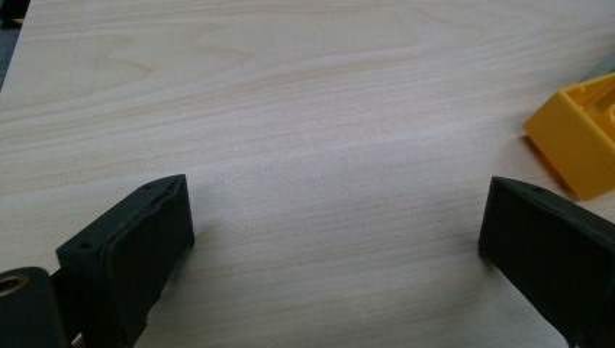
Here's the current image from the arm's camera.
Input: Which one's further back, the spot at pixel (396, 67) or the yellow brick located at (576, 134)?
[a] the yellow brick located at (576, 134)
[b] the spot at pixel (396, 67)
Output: b
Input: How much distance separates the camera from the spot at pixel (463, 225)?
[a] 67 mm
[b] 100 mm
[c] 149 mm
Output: b
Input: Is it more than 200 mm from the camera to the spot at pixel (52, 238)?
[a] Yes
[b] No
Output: b
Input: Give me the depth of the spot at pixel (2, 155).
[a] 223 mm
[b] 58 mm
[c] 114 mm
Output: c
